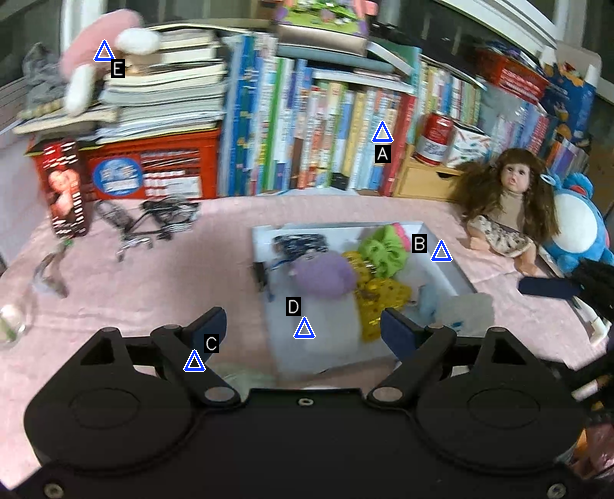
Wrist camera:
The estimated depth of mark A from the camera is 54.3 cm.
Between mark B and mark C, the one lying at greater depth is mark B.
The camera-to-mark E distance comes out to 28.0 cm.
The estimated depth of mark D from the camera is 27.7 cm.
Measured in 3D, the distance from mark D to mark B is 28.6 cm.
